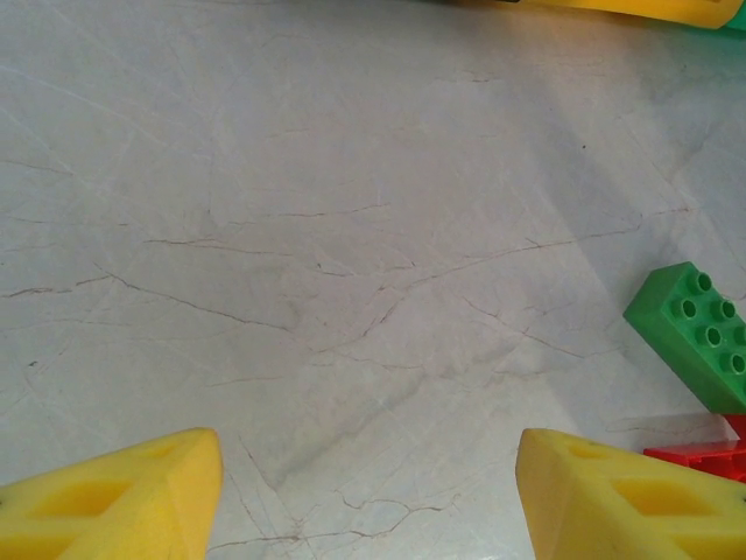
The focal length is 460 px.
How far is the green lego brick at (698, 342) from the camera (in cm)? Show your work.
Actual size ≈ 3.6 cm
Opposite edges: (671, 367), (735, 309)
Size in pixels = √((735 - 671)² + (367 - 309)²) = 86 px
Distance from the camera = focal length · actual size / size in pixels = 460 · 3.6 / 86 = 19.3 cm
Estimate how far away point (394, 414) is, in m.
0.165
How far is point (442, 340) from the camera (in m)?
0.176
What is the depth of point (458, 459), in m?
0.169
